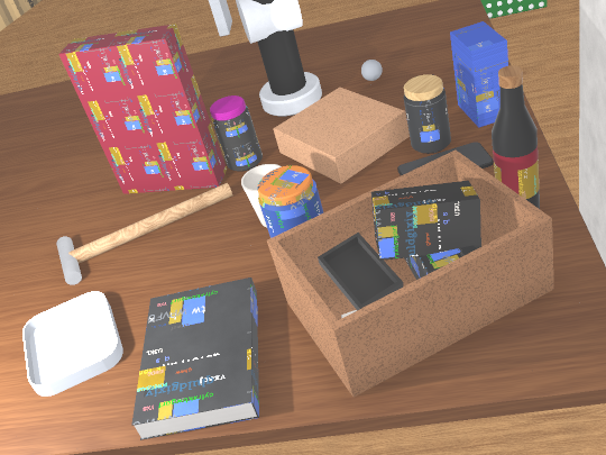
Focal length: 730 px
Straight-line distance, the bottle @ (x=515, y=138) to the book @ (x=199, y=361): 51.4 cm.
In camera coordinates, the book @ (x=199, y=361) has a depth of 96.1 cm.
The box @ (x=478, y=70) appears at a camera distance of 121.7 cm.
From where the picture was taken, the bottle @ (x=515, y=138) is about 98.9 cm away.
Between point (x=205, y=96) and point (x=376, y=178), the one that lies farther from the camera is point (x=205, y=96).
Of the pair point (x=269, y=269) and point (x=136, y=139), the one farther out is point (x=136, y=139).
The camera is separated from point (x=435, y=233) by 93.9 cm.
